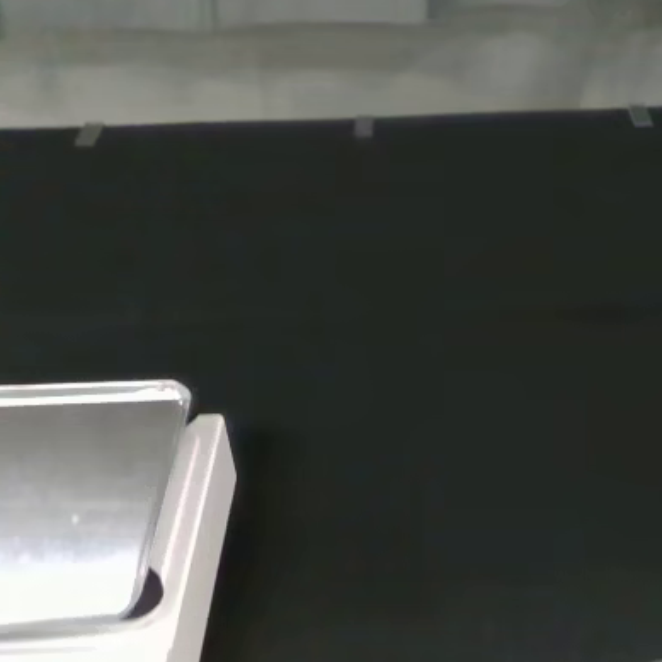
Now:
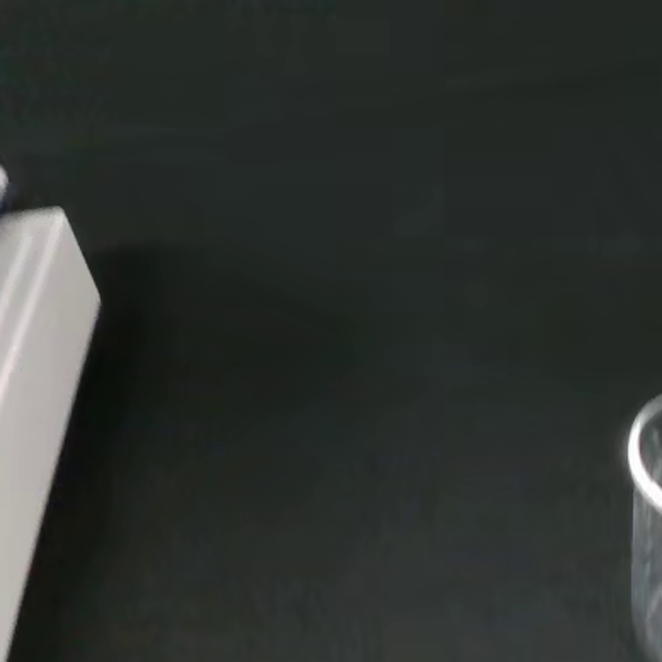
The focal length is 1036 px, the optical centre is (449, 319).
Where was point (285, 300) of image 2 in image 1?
[374, 494]
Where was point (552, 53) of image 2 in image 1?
[597, 278]
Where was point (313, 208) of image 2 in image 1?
[399, 409]
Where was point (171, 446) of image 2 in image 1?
[288, 616]
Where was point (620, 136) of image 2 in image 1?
[642, 373]
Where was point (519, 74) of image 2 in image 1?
[569, 296]
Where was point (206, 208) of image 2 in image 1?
[316, 397]
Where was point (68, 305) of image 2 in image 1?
[221, 495]
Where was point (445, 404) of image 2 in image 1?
[489, 607]
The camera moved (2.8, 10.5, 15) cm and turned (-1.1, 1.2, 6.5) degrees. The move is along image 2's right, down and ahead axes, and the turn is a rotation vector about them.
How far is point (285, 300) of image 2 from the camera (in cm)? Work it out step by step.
Same point in image 1: (374, 494)
Lens distortion: small
Without the rotation = (374, 494) rotated by (1.1, -1.2, -6.5) degrees = (372, 482)
Shift in y = 482 - 300 = 182 px
Pixels from centre = 482 - 319 = 163 px
Depth = (focal length × move down - pixels from centre × move ahead) / shift = (1036 × 10.5 - 163 × 15) / 182 = (10878 - 2445) / 182 = 8433 / 182 = 46.3 cm
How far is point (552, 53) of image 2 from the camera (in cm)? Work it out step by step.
Same point in image 1: (597, 278)
Lens distortion: small
Without the rotation = (597, 278) rotated by (1.1, -1.2, -6.5) degrees = (568, 243)
Shift in y = 243 - 53 = 190 px
Pixels from centre = 243 - 319 = -76 px
Depth = (focal length × move down - pixels from centre × move ahead) / shift = (1036 × 10.5 - (-76) × 15) / 190 = (10878 - (-1140)) / 190 = 12018 / 190 = 63.3 cm
